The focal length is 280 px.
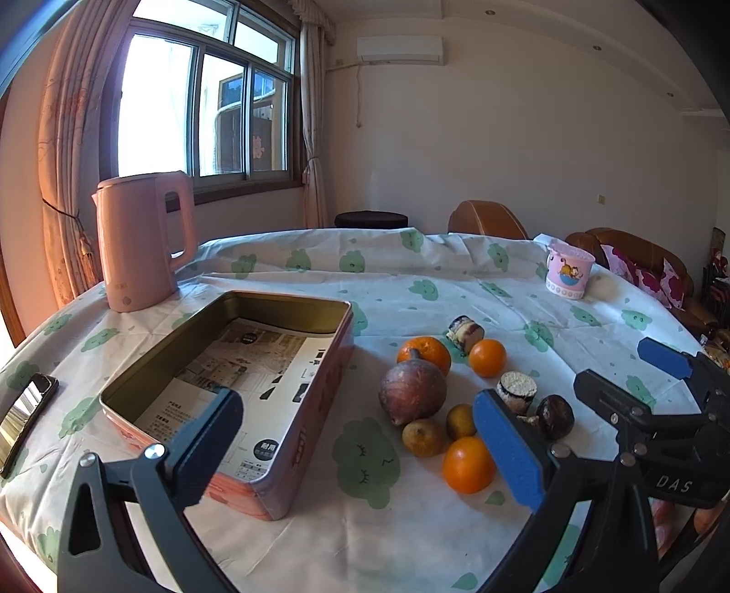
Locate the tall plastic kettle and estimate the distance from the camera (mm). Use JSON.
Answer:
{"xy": [136, 241], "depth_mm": 319}

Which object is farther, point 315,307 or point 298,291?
point 298,291

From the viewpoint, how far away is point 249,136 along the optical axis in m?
1.518

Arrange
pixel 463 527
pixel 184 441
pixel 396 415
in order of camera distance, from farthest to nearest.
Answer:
1. pixel 396 415
2. pixel 463 527
3. pixel 184 441

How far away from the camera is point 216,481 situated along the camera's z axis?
4.19 inches

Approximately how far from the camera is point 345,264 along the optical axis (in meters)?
0.469

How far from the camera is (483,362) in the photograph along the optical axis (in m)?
0.229

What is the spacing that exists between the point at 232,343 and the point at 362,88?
9.014 feet

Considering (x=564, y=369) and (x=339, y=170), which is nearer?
(x=564, y=369)

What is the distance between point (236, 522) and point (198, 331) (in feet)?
0.620

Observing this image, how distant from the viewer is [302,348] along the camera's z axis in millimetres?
275

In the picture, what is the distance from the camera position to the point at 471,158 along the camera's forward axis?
6.807 feet

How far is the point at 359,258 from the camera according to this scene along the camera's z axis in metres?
0.471

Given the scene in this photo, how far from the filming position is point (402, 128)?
211.9 centimetres

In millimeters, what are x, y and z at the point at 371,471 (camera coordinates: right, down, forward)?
(9, 101, 155)

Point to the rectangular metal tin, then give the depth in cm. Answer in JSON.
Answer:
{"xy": [315, 410], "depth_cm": 17.2}

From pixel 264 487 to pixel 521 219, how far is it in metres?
2.770

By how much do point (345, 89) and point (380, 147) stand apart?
2.367 ft

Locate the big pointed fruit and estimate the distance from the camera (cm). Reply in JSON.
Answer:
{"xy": [413, 392], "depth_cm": 17.2}

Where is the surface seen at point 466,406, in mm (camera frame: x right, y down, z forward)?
(78, 67, 181)
